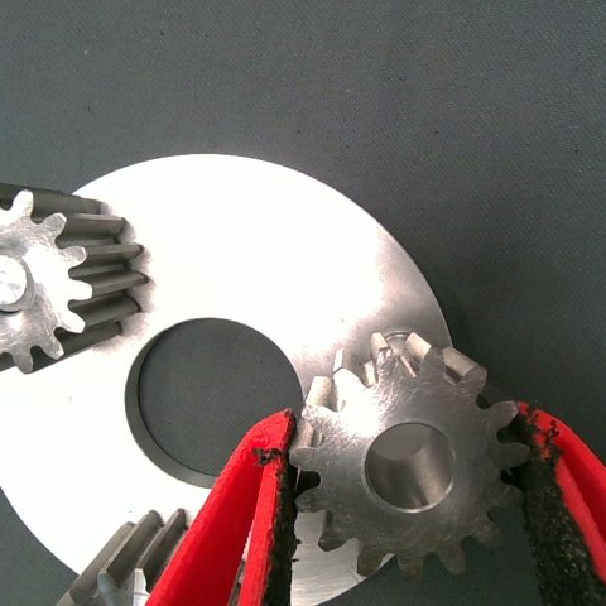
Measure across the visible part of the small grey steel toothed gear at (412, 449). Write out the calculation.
Physical span ≈ 4.2 cm
Endpoints: (365, 574), (451, 348)
Span in the image = sqrt((451 - 365)^2 + (574 - 348)^2) = 242 px
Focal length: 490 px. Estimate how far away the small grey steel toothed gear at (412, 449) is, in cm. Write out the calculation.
Distance from the camera = focal length * physical span / span in the image = 490 * 4.2 / 242 = 8.5 cm
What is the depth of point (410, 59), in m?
0.131
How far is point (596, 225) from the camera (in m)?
0.137
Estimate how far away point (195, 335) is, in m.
0.139
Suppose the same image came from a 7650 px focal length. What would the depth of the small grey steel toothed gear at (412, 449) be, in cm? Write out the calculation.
Distance from the camera = focal length * physical span / span in the image = 7650 * 4.2 / 242 = 132.8 cm
